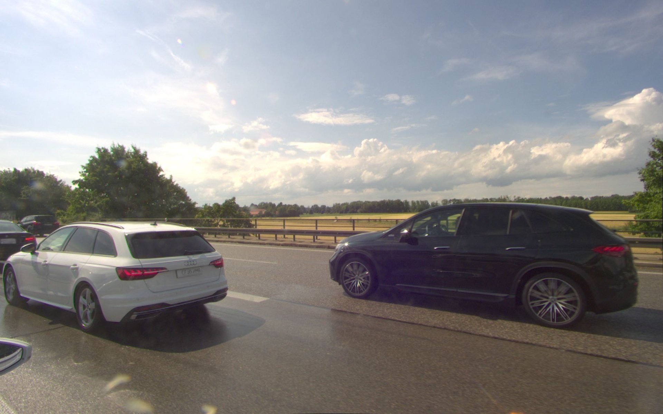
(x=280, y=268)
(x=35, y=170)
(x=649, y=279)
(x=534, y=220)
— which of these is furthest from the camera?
(x=35, y=170)

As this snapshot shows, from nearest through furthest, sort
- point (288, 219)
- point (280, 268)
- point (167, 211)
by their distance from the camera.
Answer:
1. point (280, 268)
2. point (288, 219)
3. point (167, 211)

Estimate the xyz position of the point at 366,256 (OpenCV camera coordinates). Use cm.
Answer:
(65, 77, 639)

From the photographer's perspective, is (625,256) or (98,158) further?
(98,158)

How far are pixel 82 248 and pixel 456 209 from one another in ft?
19.3

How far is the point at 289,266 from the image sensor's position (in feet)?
33.3

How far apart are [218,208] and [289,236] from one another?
20051 mm

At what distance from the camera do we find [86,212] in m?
40.3

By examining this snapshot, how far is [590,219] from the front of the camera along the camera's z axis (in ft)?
14.8

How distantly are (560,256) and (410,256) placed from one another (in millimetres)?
2052

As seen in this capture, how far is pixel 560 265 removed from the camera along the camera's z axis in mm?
4466

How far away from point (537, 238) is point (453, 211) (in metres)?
1.19

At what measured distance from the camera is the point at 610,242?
418cm

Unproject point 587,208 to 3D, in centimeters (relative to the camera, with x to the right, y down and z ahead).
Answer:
(348, -6, 461)

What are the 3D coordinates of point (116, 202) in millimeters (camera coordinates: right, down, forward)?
(-23424, -1157, 36823)

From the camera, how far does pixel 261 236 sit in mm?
21079

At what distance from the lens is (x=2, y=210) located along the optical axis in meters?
50.4

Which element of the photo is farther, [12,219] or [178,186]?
[12,219]

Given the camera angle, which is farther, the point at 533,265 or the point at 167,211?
the point at 167,211

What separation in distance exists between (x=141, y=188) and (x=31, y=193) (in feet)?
75.9

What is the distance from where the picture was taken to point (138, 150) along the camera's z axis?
37.5 metres

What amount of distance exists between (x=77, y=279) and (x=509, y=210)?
618 centimetres

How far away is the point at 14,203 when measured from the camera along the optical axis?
50321mm
